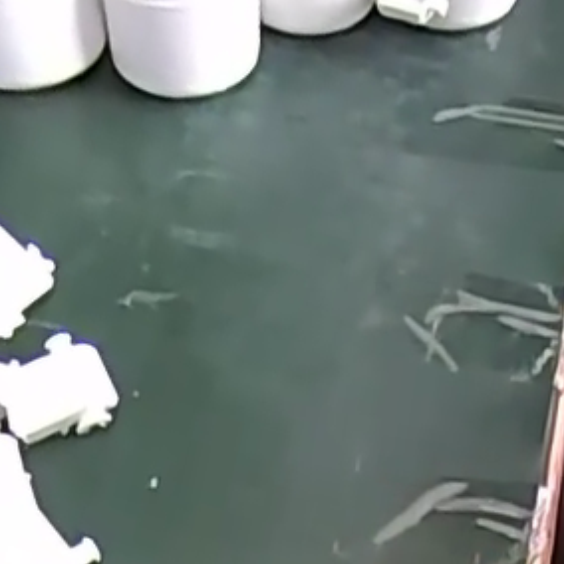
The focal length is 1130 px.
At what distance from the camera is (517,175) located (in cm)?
41.1

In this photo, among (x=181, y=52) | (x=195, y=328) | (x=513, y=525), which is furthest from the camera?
(x=181, y=52)

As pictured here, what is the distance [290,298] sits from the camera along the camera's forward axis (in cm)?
36.1

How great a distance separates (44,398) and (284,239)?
0.102 meters

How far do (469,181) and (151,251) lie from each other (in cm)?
12.0

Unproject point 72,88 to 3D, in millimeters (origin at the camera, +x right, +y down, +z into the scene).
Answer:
(-81, -75, 443)

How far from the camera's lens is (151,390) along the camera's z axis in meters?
0.335

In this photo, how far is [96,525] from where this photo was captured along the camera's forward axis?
0.297 meters

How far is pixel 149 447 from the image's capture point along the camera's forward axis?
0.320 metres

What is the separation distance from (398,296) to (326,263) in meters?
0.028

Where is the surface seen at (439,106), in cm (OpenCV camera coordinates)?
(6.0, -6.7, 43.6)

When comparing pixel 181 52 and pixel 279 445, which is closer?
pixel 279 445

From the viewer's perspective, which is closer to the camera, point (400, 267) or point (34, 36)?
point (400, 267)

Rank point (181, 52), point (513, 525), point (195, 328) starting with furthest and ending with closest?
point (181, 52)
point (195, 328)
point (513, 525)

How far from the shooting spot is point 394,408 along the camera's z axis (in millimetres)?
330

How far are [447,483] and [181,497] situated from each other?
7.3 cm

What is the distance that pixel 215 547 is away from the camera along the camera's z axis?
11.59 inches

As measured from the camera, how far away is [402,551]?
0.965ft

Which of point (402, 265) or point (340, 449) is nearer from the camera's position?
point (340, 449)

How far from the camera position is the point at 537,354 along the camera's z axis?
0.343 m

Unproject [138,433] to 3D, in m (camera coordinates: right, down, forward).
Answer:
(-0.041, 0.043, 0.323)

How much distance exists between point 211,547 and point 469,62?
0.818ft

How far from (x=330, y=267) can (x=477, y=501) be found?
0.101m
